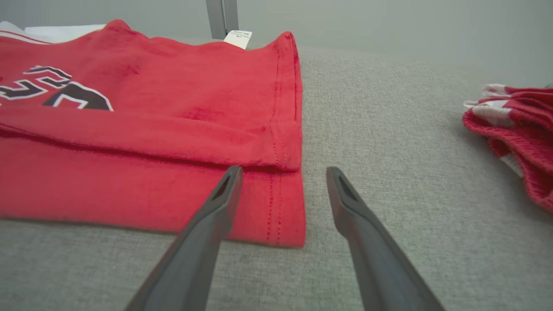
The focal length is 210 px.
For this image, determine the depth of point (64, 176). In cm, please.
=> approx. 11.8 centimetres
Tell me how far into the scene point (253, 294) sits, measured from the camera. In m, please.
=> approx. 0.093 metres
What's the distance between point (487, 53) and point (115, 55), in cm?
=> approx. 80.0 centimetres
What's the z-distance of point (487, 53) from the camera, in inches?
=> approx. 20.9 inches
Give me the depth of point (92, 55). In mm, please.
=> approx. 191 millimetres
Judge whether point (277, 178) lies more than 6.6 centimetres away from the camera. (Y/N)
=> Y
